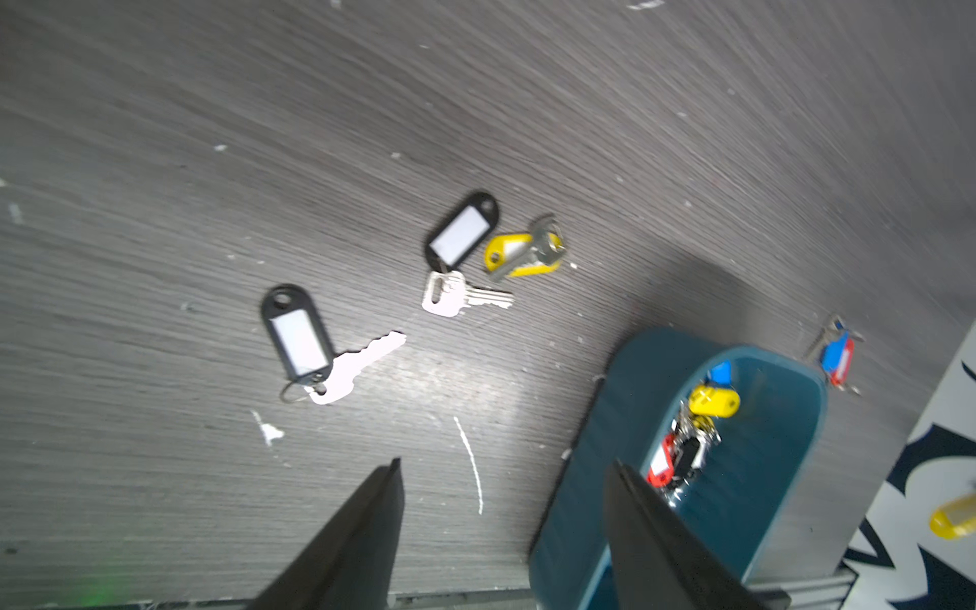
move to the yellow-tagged key at (506, 246) in tool frame	7 mm right, then 24 mm up, then 122 mm forward.
